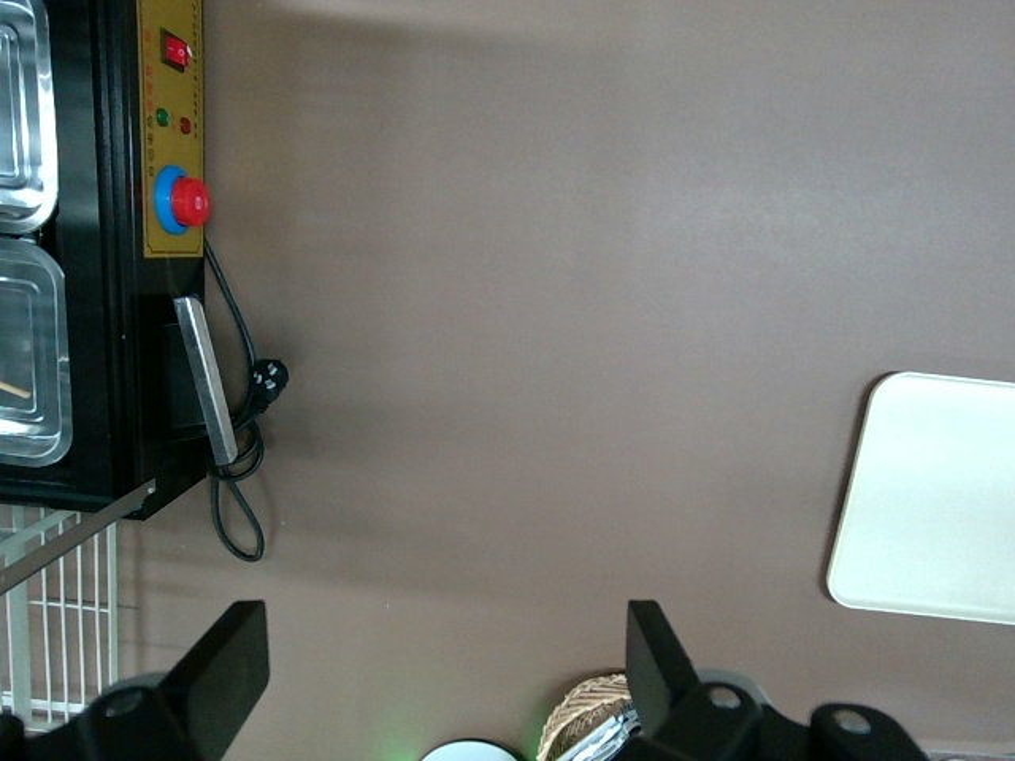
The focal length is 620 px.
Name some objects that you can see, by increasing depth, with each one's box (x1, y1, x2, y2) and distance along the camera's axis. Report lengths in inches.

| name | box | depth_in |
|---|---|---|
| clear plastic container | [0, 239, 73, 466] | 18.5 |
| white rectangular tray | [828, 373, 1015, 625] | 24.8 |
| wicker basket | [536, 674, 631, 761] | 25.5 |
| white wire rack | [0, 506, 119, 732] | 27.2 |

